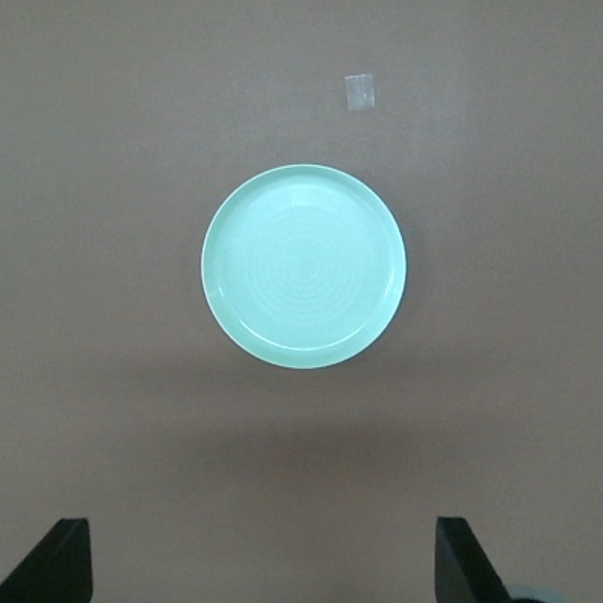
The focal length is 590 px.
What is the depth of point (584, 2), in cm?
50.8
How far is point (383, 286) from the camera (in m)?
0.54
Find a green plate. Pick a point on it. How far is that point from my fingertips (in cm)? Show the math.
Where the fingertips would meet: pixel (264, 531), depth ≈ 16.4 cm
Green plate: pixel (304, 262), depth ≈ 54.3 cm
Ahead = object depth - fingertip depth = 54.3 - 16.4 = 37.9 cm
Right of the fingertips ≈ 1.4 cm
Down from the fingertips ≈ -10.7 cm
Straight-line distance = √(ahead² + right² + down²) = √(37.9² + 1.4² + (-10.7)²) = 39.4 cm
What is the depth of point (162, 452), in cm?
57.6
